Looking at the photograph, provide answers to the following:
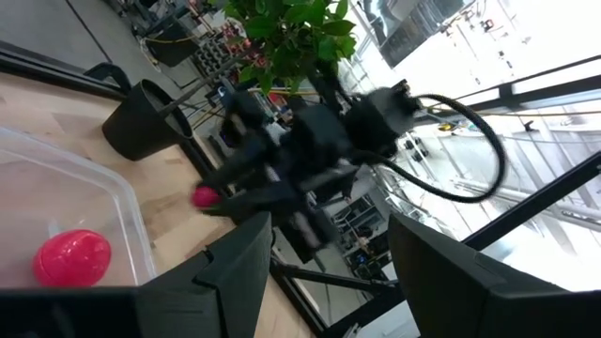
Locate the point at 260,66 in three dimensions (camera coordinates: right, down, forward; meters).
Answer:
(-0.066, -0.164, 0.471)

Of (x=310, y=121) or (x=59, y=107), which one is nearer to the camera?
(x=310, y=121)

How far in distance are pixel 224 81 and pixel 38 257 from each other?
0.967m

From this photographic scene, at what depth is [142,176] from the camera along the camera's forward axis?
50.3 cm

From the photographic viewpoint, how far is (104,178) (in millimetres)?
305

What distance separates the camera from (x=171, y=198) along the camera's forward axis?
546 mm

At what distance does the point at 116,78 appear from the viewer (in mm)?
564

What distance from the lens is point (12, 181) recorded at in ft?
0.941

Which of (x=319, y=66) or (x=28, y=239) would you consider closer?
(x=28, y=239)

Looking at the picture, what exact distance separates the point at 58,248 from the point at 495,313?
1.006 ft

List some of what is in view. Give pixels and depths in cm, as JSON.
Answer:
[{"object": "red ball", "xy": [72, 258], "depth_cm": 24.7}]

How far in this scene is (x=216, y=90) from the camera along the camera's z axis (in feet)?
3.825

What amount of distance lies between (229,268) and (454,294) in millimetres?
50

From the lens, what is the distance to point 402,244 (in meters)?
0.092

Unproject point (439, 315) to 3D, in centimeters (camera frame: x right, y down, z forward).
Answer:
(3.3, 3.5, 7.4)

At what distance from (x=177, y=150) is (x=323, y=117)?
0.528 meters

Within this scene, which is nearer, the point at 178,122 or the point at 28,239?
the point at 28,239

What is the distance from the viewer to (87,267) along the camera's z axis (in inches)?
9.94
